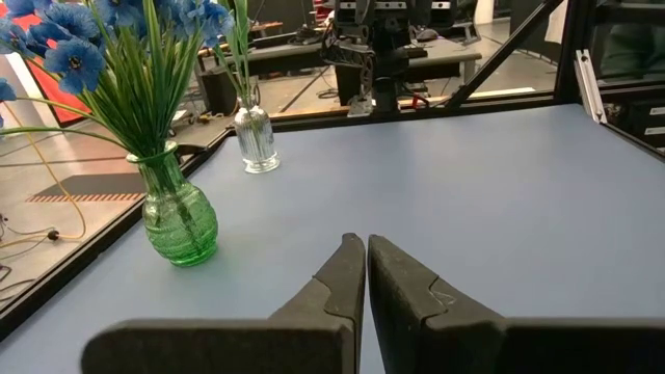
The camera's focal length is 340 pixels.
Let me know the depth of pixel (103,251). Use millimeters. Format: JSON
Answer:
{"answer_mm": 430}
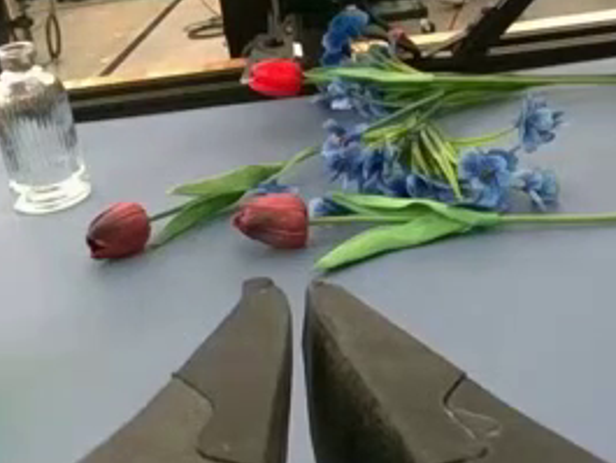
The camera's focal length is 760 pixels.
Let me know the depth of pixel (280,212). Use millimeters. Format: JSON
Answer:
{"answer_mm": 464}
